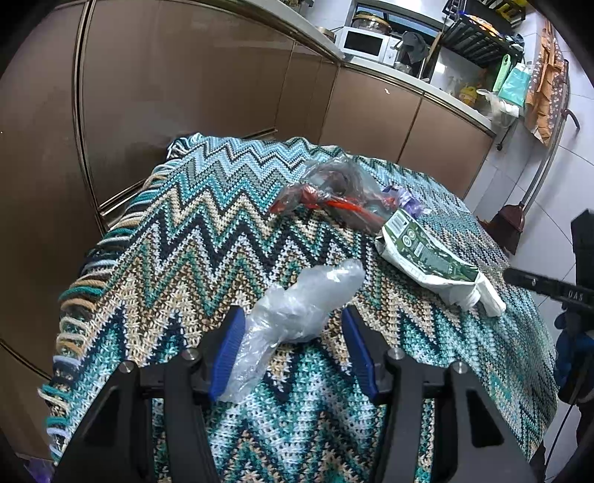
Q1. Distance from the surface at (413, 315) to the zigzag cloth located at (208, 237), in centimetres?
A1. 18.3 centimetres

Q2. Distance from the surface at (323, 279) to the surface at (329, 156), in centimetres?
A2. 31.9 centimetres

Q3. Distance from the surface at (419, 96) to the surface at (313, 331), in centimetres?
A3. 122.3 centimetres

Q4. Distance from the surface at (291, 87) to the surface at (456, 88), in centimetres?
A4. 132.5 centimetres

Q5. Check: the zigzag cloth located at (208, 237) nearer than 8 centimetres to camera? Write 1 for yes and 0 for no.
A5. 0

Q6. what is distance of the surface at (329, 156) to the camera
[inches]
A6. 15.1 inches

